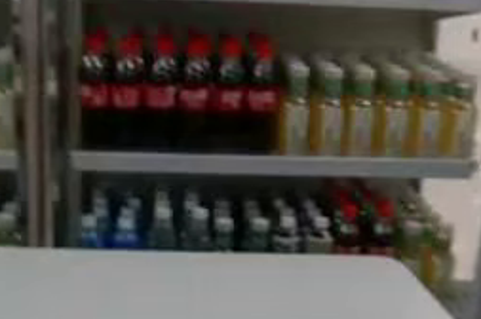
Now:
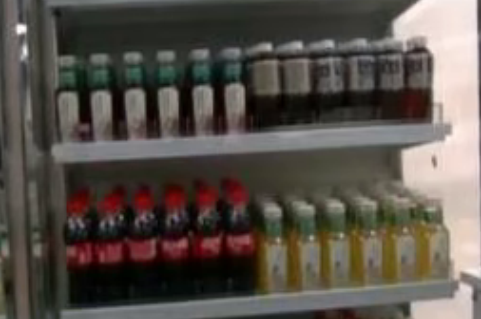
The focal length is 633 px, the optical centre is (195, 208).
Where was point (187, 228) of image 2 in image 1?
[208, 79]
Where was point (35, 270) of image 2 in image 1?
[47, 108]
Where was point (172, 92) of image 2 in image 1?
out of view
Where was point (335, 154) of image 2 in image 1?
[369, 17]
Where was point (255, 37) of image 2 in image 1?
out of view
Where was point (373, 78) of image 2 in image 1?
out of view
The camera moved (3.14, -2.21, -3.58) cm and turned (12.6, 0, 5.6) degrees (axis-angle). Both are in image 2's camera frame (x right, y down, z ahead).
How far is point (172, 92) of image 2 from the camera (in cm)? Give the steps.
Match in image 1: out of view, so can't triangulate
Depth ≈ 136.9 cm
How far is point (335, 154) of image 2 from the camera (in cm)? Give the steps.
Match in image 1: (369, 17)
Lens distortion: small
Corrected for the turn = (369, 17) rotated by (-12.6, 0, -5.6) degrees = (350, 146)
Disparity in x = 350 - 335 = 15 px
Pixels from centre = 350 - 195 = 155 px
Depth = (focal length × move right - pixels from centre × move ahead) / disparity = (633 × 3.14 - 155 × (-3.58)) / 15 = (1987.62 - (-554.9)) / 15 = 2542.52 / 15 = 169.5 cm
